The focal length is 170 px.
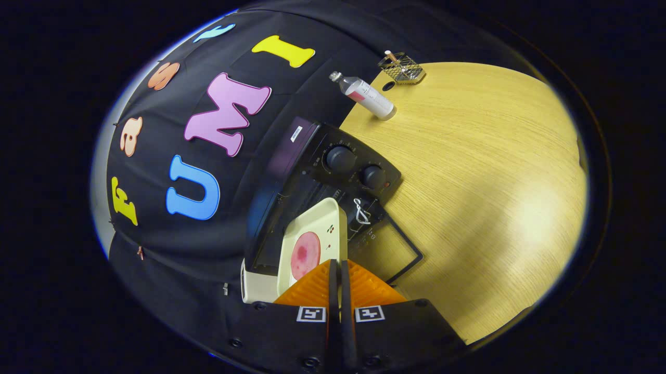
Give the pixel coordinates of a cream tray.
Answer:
[320, 231]

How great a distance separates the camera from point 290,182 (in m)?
0.208

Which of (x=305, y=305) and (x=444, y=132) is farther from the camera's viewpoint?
(x=444, y=132)

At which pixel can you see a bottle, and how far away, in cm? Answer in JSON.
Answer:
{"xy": [364, 95], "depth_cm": 32.1}

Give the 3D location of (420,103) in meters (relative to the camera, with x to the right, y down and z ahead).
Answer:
(0.192, -0.244, 0.309)

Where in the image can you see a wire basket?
(401, 67)

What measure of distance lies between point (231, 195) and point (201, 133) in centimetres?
36.0

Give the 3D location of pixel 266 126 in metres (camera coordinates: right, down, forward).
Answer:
(-0.300, -0.325, 0.616)

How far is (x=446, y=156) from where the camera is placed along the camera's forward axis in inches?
9.10

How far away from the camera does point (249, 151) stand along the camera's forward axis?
2.085 feet

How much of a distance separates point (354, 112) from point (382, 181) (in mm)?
436

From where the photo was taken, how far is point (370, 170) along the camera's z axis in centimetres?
22.7

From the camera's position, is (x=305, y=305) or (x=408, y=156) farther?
(x=408, y=156)

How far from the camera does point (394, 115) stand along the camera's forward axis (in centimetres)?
36.7

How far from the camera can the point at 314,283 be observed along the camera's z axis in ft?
0.330

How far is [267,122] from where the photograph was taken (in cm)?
60.9

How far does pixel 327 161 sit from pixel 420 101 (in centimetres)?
31.0

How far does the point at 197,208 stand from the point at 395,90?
985 millimetres

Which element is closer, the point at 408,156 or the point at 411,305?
the point at 411,305

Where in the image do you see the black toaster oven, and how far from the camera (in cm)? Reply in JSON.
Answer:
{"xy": [322, 176], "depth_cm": 21.7}

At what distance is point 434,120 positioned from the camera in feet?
0.874

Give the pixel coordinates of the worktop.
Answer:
(494,182)
